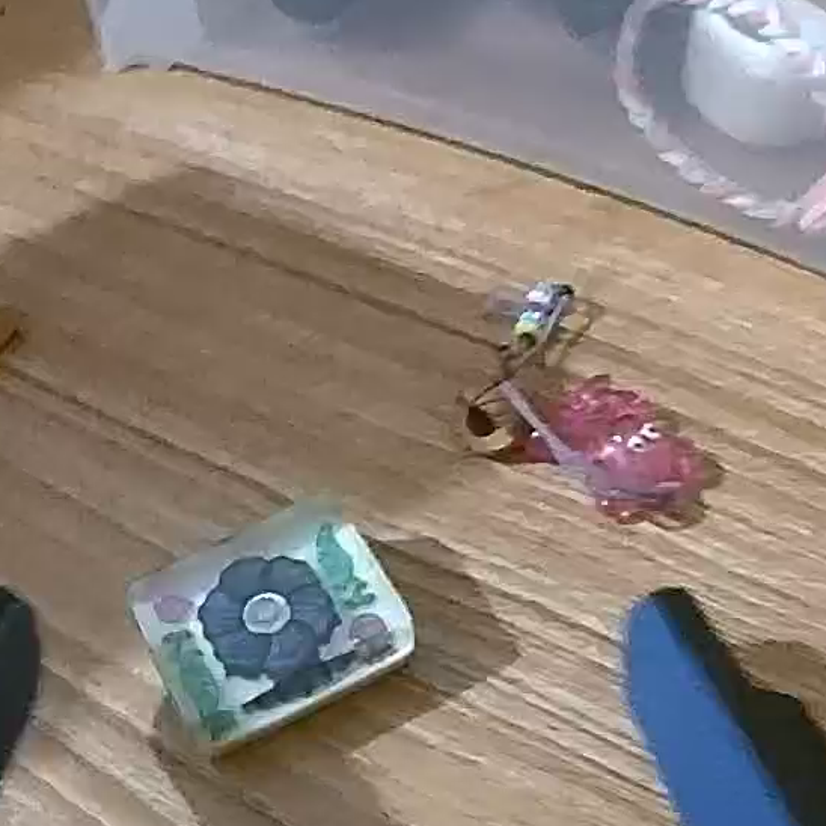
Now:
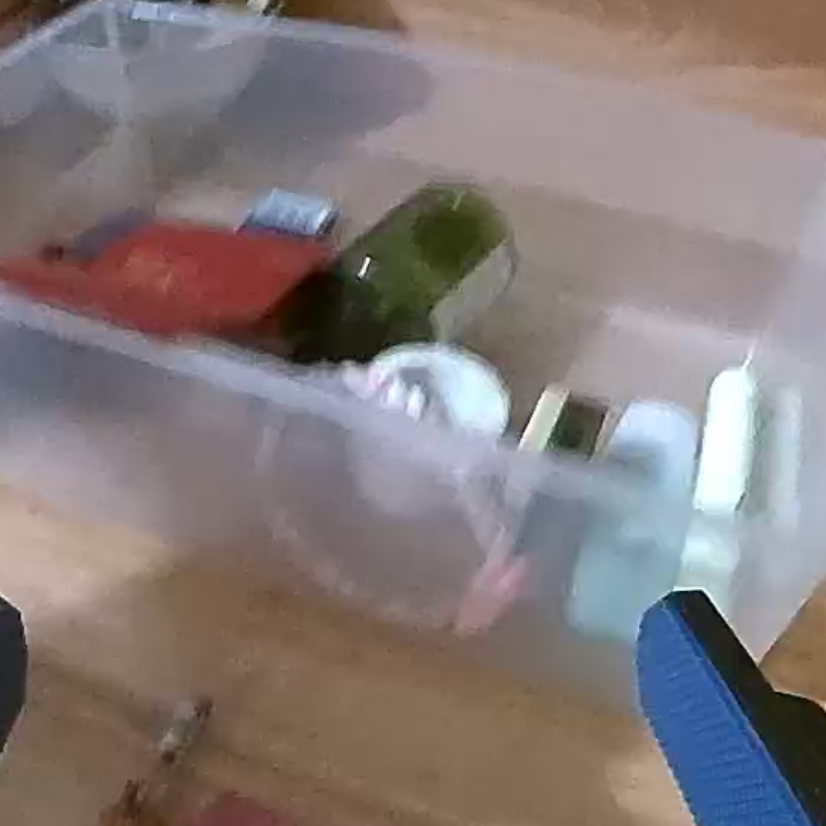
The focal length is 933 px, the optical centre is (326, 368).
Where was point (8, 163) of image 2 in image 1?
out of view
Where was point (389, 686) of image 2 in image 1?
[746, 292]
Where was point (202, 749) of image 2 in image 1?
[561, 337]
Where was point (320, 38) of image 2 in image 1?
out of view
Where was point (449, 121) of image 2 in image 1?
out of view
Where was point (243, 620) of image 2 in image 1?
[583, 222]
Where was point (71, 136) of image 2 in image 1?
out of view
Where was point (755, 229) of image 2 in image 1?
out of view
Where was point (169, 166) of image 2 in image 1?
out of view
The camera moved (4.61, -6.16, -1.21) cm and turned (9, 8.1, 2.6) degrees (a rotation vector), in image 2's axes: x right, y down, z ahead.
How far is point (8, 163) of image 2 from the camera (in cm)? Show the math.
Match in image 1: out of view, so can't triangulate
Depth ≈ 28.6 cm
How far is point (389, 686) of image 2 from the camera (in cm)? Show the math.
Match in image 1: (746, 292)
Lens distortion: too large to triangulate
Depth ≈ 20.0 cm
